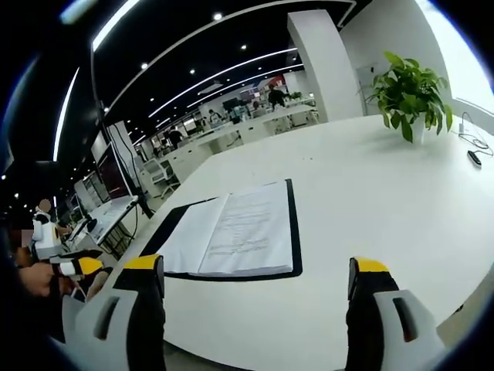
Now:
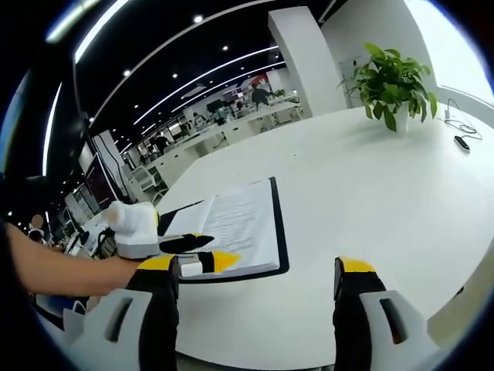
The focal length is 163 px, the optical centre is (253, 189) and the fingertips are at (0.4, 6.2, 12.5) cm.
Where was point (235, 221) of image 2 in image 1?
[249, 221]
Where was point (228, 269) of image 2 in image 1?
[239, 268]
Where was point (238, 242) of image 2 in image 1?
[252, 242]
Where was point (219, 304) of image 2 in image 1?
[228, 303]
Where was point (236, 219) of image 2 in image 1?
[250, 219]
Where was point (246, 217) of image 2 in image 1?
[261, 218]
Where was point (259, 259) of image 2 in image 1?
[272, 261]
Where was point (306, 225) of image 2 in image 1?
[321, 229]
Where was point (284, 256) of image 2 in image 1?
[298, 259]
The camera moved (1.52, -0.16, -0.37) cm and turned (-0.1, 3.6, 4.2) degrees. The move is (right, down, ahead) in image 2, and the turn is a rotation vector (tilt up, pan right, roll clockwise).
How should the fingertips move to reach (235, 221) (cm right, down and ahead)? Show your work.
Same point in image 1: (249, 221)
Lens distortion: small
Without the rotation = (249, 221) rotated by (0.1, -3.6, -4.2) degrees = (241, 221)
Parallax in x = 241 − 235 = 6 px, too small to triangulate
Depth ≈ 37.5 cm
Right of the camera ≈ -4.1 cm
Down from the camera ≈ 7.6 cm
From the fingertips = (right, down, depth) − fingertips = (-4.1, 7.6, 37.5) − (0.4, 6.2, 12.5) = (-4.5, 1.4, 25.0) cm
If I closed now, would that point be between the fingertips? no
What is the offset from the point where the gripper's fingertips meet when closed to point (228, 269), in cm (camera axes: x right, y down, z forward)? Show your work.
Same point in image 1: (239, 268)
Lens distortion: small
Without the rotation = (239, 268) rotated by (0.1, -3.6, -4.2) degrees = (235, 269)
Parallax in x = 235 − 228 = 7 px, too small to triangulate
Depth ≈ 25.9 cm
Right of the camera ≈ -4.4 cm
Down from the camera ≈ 14.1 cm
From the fingertips = (right, down, depth) − fingertips = (-4.4, 14.1, 25.9) − (0.4, 6.2, 12.5) = (-4.8, 7.9, 13.4) cm
If I closed now, would that point be between the fingertips? no
